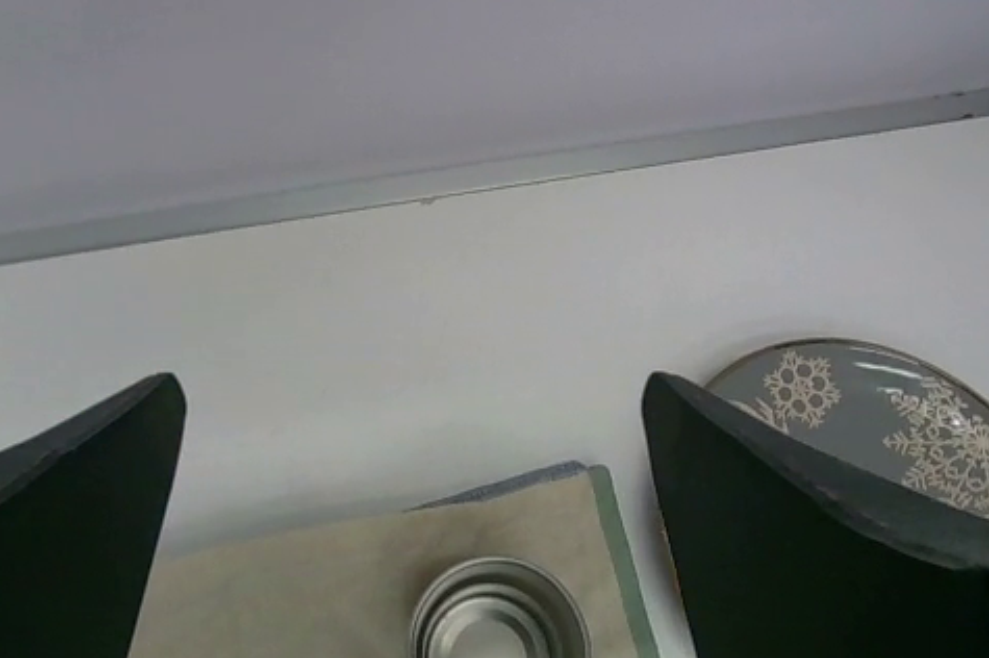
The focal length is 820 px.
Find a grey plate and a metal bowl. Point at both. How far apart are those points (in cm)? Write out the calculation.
Grey plate: pixel (865, 402), depth ~ 45.7 cm
Metal bowl: pixel (500, 638), depth ~ 40.1 cm
Difference in the image plane ~ 23.9 cm
Depth difference = 45.7 - 40.1 = 5.6 cm
Total distance = sqrt(difference in the image plane**2 + depth difference**2) = sqrt(23.9**2 + 5.6**2) = 24.5 cm
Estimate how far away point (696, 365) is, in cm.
48.1
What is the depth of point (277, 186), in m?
0.546
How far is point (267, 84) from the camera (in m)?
0.463
